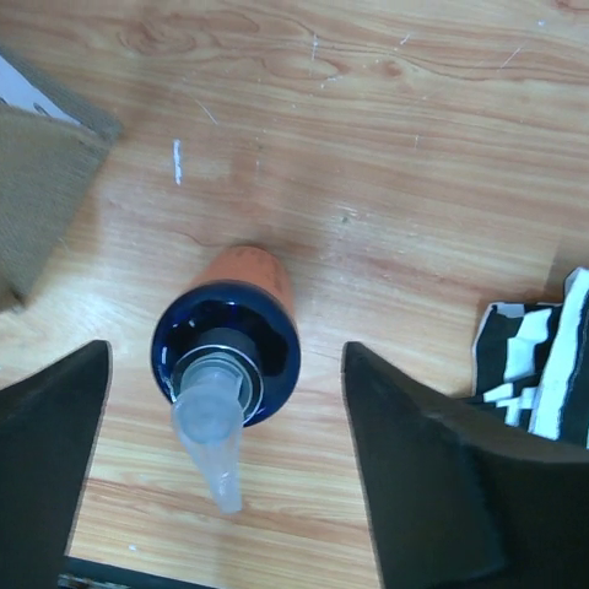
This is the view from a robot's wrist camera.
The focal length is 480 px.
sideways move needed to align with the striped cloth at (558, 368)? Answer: Looks like 19.3 centimeters right.
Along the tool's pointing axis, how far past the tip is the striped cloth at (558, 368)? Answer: About 6.6 centimeters, forward only.
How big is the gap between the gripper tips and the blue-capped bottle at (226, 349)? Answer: Around 0.3 centimeters to the blue-capped bottle at (226, 349).
